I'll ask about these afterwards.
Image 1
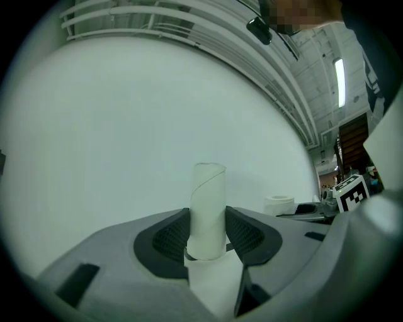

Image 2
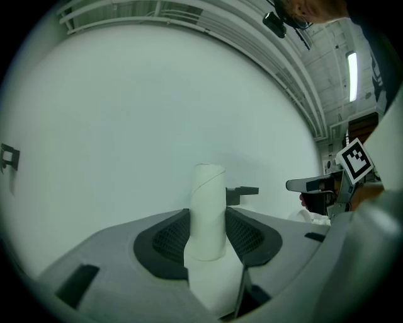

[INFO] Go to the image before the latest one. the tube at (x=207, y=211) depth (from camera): 100 mm
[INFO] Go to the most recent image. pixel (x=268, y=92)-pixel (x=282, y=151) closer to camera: pixel (x=282, y=151)
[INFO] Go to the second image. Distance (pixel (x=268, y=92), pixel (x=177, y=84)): 947 mm
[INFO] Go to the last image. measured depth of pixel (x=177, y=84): 329 mm
